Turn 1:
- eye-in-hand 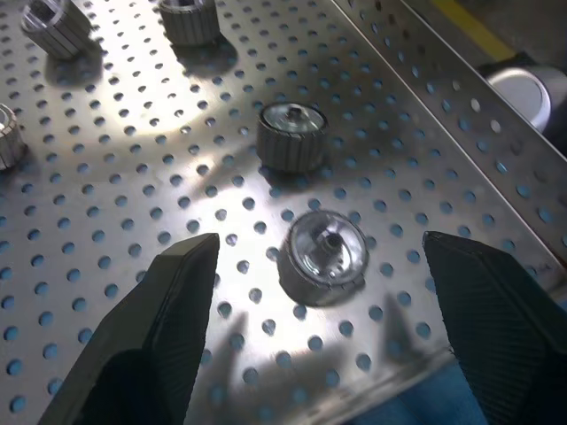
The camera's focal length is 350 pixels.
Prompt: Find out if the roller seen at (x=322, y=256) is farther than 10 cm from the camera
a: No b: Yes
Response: b

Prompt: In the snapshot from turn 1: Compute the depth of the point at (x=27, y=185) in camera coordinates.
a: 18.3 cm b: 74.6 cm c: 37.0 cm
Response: a

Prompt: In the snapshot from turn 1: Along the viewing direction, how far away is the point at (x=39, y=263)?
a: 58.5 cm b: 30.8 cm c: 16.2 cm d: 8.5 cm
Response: c

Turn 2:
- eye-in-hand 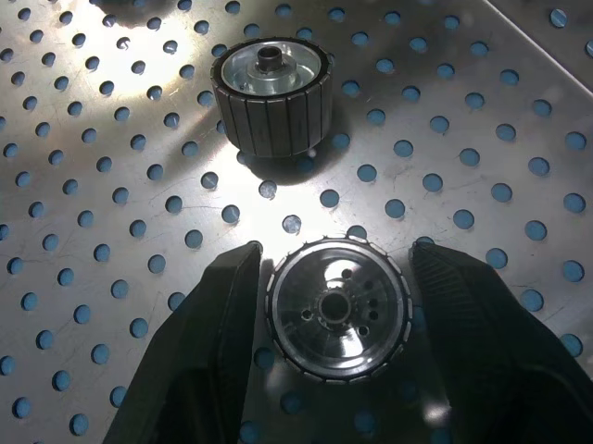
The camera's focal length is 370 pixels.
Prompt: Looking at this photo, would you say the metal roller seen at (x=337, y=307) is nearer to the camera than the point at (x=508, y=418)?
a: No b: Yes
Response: a

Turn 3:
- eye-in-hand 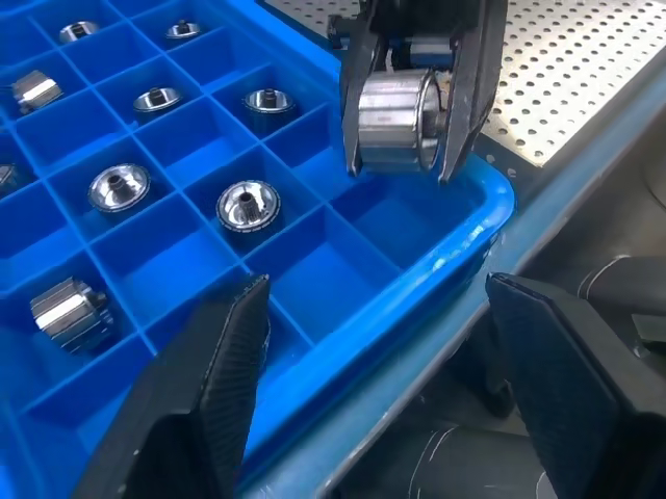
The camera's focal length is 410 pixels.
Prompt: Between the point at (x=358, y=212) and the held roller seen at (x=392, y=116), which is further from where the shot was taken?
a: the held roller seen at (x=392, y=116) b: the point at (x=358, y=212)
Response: b

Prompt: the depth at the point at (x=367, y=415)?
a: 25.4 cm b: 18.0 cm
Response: b

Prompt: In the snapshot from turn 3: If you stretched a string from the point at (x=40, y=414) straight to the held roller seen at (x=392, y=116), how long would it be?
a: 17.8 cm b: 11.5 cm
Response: a

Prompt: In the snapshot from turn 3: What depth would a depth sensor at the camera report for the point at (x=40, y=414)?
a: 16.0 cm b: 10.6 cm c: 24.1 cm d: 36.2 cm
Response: a

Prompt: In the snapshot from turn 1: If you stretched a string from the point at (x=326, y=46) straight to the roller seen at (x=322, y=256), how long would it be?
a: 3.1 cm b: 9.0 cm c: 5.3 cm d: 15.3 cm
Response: d

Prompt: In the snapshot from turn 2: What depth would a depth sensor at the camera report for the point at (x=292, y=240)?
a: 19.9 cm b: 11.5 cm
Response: b

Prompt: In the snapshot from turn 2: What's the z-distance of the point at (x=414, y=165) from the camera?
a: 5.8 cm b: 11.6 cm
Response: b

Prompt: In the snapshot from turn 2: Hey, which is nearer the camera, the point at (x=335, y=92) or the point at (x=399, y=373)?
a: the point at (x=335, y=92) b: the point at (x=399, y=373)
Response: b

